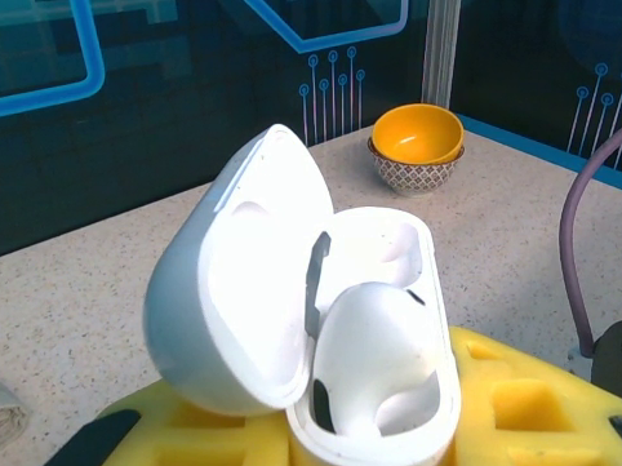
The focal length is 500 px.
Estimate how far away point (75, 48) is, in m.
0.49
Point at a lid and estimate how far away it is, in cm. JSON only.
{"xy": [269, 204], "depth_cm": 7.4}
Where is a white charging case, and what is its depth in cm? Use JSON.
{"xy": [229, 342], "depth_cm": 4.9}
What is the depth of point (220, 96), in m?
0.63
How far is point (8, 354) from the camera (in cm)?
40.0
